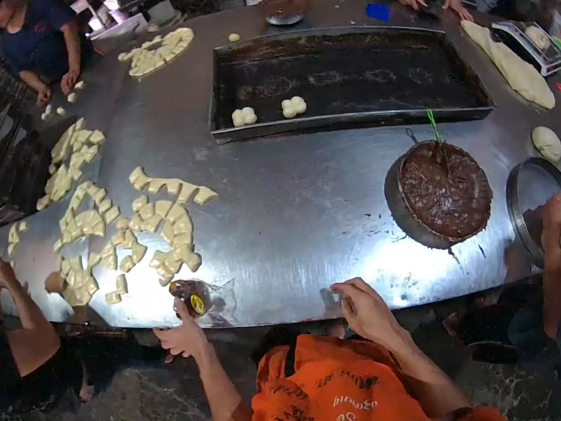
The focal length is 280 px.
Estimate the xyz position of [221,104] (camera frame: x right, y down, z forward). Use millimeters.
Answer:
(-168, -312, 768)

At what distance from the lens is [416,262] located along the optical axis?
1.839 feet

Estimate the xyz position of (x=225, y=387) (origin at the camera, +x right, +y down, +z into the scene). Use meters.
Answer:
(-0.099, 0.315, 0.422)

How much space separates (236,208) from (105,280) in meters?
0.410

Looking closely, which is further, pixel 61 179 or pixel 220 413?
pixel 61 179

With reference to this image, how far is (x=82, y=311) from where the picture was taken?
0.612 meters

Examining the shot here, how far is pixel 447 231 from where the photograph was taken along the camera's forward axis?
0.531 metres

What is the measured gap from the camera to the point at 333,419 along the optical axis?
0.843ft

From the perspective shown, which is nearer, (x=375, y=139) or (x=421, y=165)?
(x=421, y=165)

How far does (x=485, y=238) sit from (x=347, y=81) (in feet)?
1.853

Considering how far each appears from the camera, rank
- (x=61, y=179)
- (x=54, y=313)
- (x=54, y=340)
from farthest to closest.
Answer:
(x=61, y=179) > (x=54, y=313) > (x=54, y=340)

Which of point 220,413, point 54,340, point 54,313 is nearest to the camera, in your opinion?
point 220,413

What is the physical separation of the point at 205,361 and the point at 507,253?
745mm

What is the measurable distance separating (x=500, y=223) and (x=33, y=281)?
1.437m

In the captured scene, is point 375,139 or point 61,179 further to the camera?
point 61,179

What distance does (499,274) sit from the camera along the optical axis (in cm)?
51.9

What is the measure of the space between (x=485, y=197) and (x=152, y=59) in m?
1.188

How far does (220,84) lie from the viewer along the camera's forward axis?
0.790m

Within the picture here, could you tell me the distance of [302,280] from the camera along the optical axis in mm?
579

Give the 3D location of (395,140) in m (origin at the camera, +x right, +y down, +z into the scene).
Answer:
(0.299, -0.186, 0.673)

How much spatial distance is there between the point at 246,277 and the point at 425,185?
0.449m

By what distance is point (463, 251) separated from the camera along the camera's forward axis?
0.548 meters

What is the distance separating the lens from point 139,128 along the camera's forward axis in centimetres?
78.9
